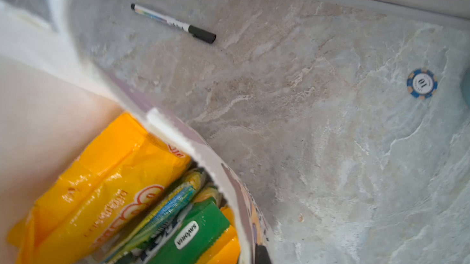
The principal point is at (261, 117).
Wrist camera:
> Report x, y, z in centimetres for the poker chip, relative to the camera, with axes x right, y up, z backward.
(24.1, 7.6, -30.8)
